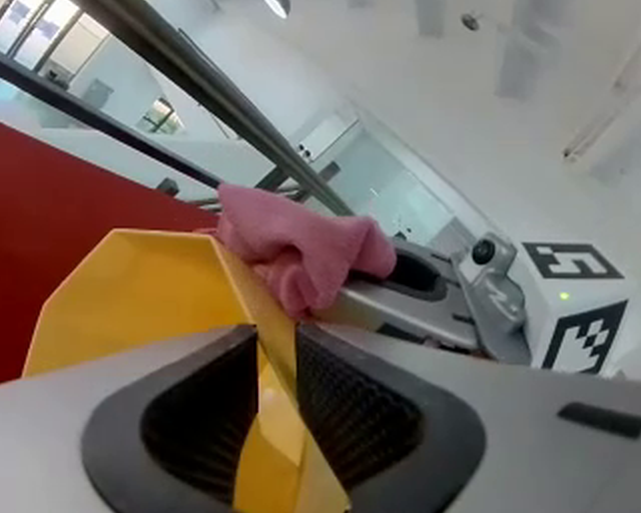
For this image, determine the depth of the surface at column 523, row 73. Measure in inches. 110.8 inches.
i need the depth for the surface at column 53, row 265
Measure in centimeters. 25.6 centimeters.
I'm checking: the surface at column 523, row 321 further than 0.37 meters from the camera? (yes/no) No.
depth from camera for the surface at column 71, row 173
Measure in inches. 13.3 inches.
